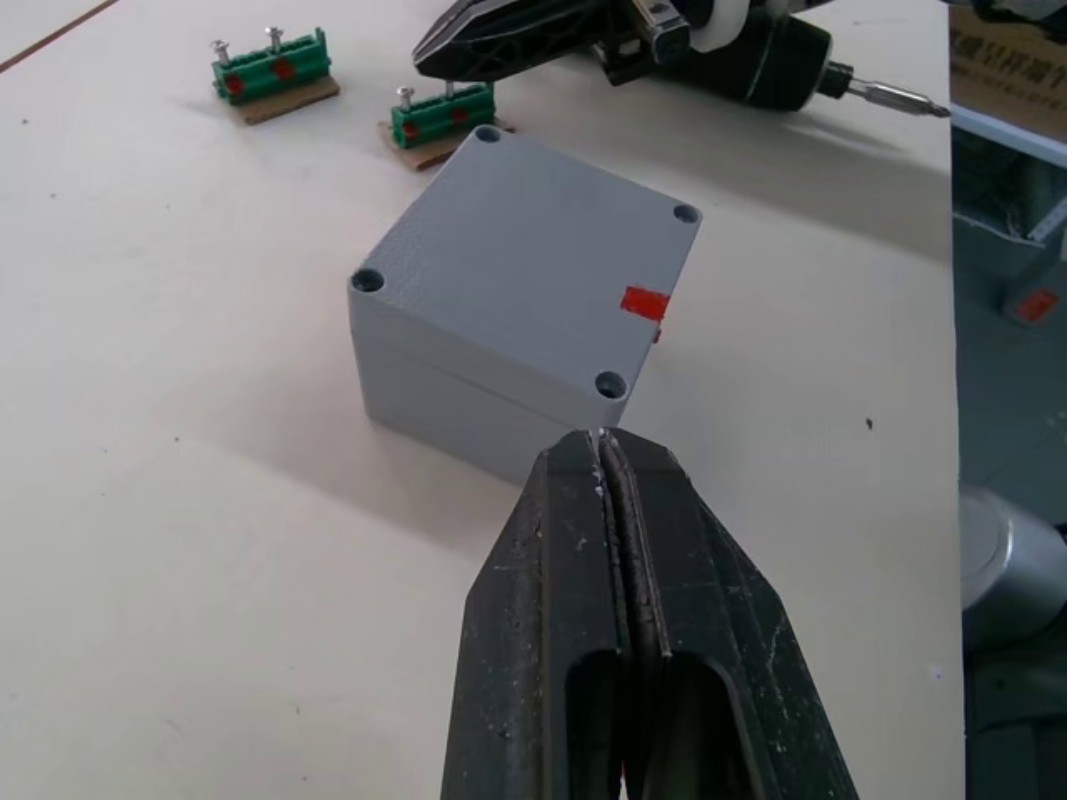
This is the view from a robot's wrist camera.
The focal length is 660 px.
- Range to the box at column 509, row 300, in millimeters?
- 159 millimeters.
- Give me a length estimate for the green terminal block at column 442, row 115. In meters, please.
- 0.04 meters.
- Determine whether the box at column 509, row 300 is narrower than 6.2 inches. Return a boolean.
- True
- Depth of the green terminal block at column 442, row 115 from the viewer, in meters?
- 0.26 meters.
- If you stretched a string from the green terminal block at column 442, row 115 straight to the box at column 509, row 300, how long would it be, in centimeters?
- 14 centimeters.
